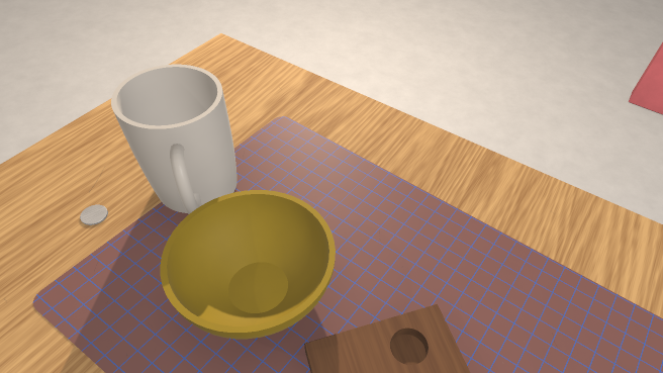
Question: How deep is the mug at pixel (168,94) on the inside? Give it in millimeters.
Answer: 95 millimeters

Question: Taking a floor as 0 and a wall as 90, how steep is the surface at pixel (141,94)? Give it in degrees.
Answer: 90 deg

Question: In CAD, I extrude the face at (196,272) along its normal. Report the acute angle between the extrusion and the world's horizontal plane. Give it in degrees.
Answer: 41 deg

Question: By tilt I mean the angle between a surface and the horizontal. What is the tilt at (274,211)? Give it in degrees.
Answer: 68 deg

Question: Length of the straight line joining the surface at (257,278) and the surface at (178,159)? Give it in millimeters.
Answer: 112 millimeters

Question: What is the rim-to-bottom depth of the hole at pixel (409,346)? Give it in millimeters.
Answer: 11 millimeters

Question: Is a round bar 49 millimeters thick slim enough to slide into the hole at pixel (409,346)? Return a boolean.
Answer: False

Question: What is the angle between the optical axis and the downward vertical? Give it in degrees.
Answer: 42 deg

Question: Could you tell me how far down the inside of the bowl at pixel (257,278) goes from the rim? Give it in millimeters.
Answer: 49 millimeters

